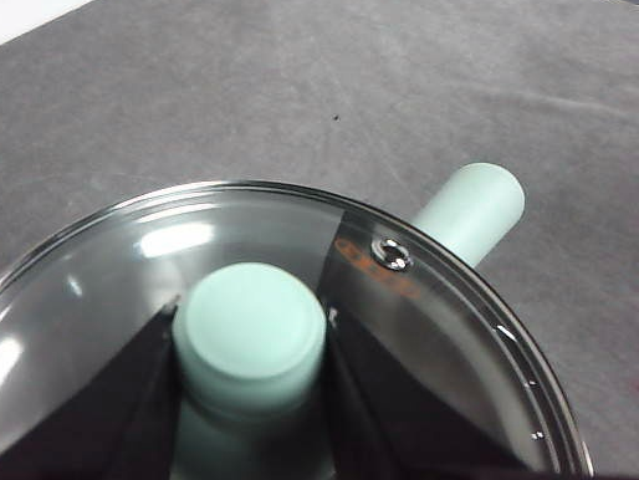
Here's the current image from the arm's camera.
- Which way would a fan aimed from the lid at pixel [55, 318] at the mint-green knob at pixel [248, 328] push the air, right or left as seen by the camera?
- right
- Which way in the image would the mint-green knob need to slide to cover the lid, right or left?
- left
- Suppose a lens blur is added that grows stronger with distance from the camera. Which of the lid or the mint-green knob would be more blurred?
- the lid
